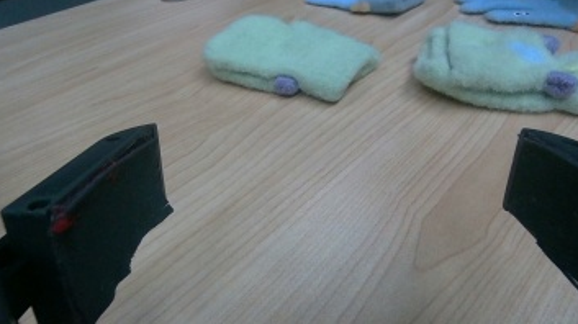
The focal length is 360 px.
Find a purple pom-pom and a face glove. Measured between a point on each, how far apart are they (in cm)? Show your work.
Purple pom-pom: pixel (560, 82), depth ≈ 19.0 cm
Face glove: pixel (495, 69), depth ≈ 19.8 cm
Gap across the image ≈ 3.2 cm
Depth gap = 19.8 - 19.0 = 0.8 cm
Total distance = √(gap across the image² + depth gap²) = √(3.2² + 0.8²) = 3.3 cm
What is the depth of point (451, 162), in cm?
17.6
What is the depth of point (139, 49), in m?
0.313
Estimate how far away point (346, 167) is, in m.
0.179
